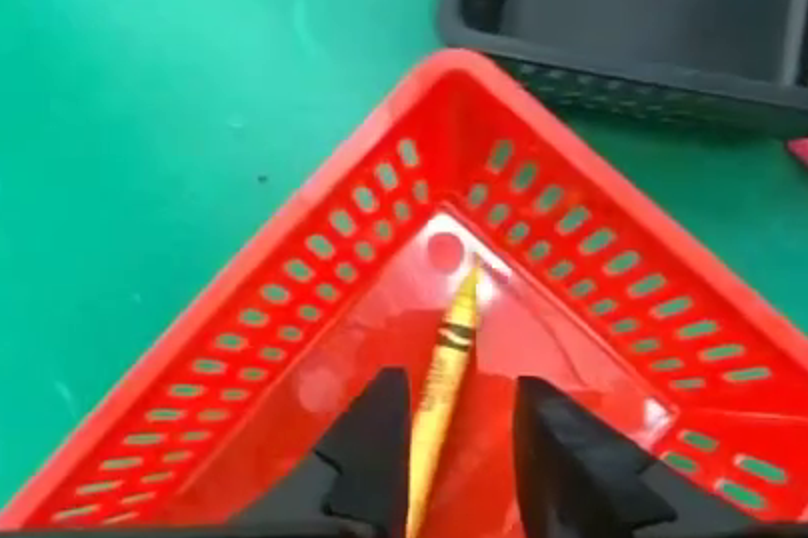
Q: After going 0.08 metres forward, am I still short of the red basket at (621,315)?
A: nope
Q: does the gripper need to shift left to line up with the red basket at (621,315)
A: nope
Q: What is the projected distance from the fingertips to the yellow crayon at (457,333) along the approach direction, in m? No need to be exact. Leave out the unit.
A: 0.06
